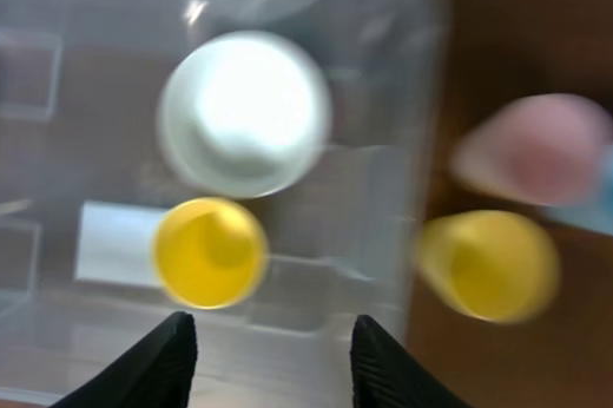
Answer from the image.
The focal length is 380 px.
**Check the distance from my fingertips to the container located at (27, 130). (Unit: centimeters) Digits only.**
36.3

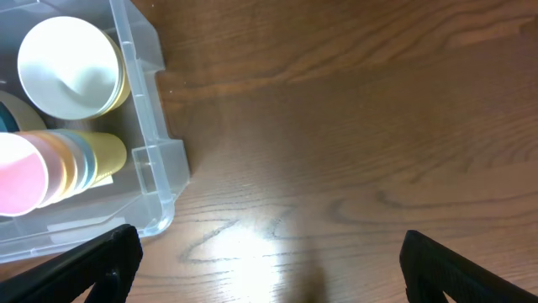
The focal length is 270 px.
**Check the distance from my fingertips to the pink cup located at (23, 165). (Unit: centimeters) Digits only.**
26.3

